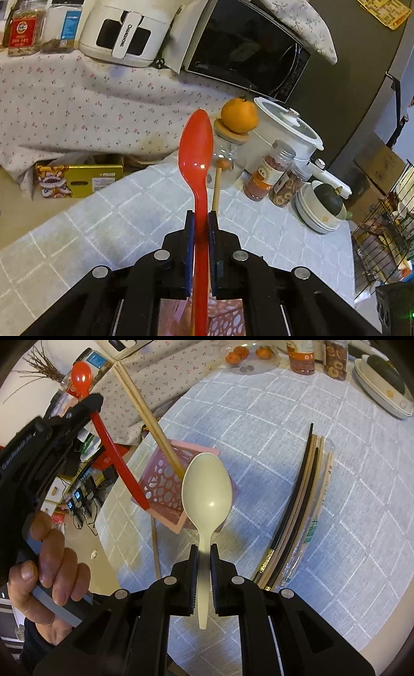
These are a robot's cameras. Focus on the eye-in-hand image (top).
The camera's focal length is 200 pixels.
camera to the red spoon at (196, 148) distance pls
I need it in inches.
About 4.3in from the camera.
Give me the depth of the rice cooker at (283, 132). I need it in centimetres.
It's 44.0cm away.
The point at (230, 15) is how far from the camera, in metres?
I'd say 0.391m.
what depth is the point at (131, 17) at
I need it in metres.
That's 0.309m.
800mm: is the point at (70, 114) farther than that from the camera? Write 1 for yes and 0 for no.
0
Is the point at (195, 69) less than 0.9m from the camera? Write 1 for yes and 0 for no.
1
